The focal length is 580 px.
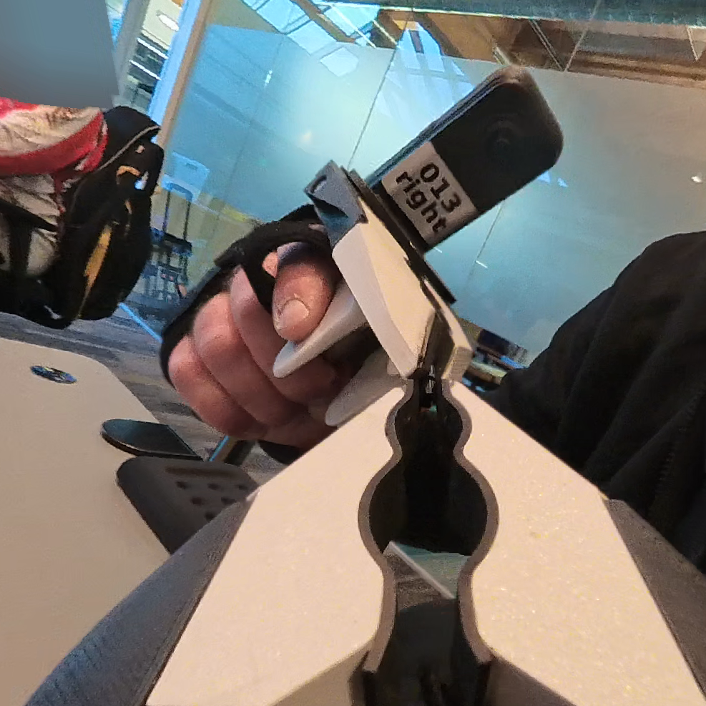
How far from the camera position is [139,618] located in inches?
2.93

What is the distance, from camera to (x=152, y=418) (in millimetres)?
549

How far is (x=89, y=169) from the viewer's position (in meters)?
1.985

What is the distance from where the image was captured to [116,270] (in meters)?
2.126

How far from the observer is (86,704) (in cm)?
6.3

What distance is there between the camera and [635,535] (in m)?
0.079

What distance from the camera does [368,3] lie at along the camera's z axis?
4118 mm
